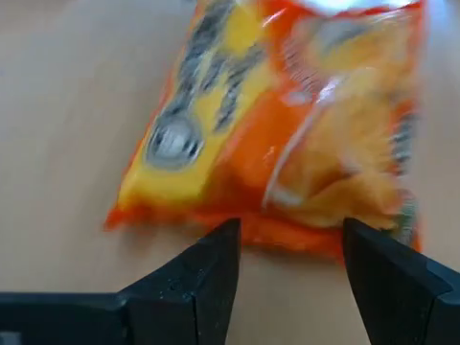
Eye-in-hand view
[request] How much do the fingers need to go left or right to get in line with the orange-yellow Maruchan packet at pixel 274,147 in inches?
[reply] 0.2 left
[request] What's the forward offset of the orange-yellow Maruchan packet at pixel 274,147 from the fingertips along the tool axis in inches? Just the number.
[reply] 0.3
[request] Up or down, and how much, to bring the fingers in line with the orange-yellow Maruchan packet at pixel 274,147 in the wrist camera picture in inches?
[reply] 1.1 up
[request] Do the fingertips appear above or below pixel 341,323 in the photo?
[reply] above
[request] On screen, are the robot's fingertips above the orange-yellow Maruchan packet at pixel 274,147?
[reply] no
